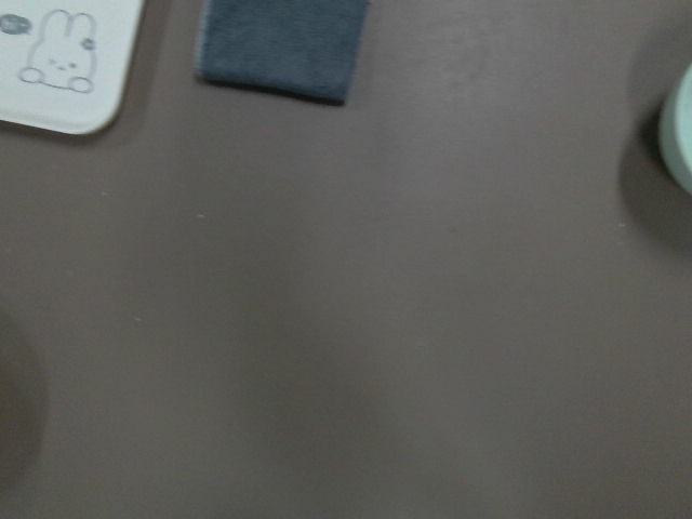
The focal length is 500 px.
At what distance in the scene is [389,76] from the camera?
0.400 metres

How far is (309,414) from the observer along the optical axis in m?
0.396

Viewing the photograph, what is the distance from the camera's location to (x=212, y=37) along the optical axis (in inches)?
15.38

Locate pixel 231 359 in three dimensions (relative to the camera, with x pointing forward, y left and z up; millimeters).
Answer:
(397, 92, -81)

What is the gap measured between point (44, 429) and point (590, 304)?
44.5 cm

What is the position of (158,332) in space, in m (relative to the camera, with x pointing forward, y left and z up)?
(0.398, 0.150, -0.059)

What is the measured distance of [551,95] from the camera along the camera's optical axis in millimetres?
399

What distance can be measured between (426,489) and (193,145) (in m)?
0.330

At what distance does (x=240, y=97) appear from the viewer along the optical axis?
40.1 cm

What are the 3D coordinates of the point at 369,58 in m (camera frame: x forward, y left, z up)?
(0.401, -0.018, 0.160)

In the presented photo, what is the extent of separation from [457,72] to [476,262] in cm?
15.2

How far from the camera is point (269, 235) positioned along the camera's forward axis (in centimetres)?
39.8

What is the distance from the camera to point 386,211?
39.8 cm

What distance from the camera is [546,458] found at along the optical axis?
393mm

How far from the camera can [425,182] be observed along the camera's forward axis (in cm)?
39.8

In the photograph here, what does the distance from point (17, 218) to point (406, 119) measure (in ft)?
1.055

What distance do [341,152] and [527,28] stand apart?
0.589ft

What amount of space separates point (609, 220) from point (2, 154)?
0.489m
